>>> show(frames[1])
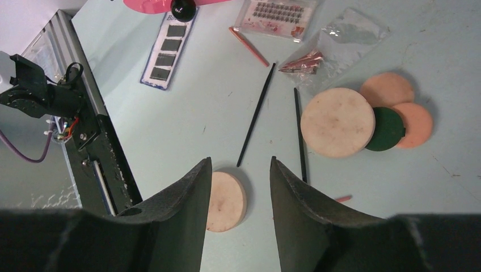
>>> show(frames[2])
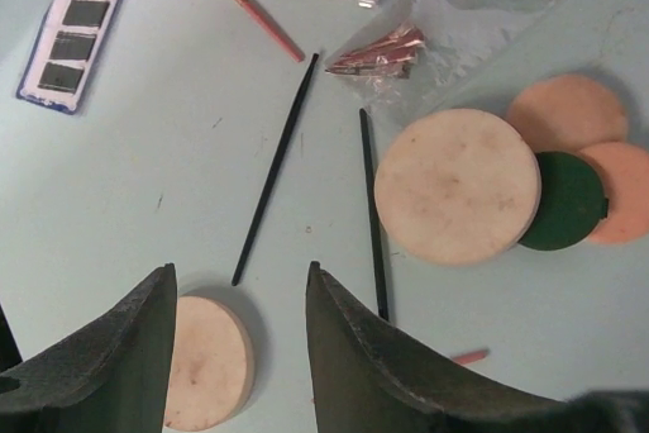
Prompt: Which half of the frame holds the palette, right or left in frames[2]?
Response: left

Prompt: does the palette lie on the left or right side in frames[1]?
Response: left

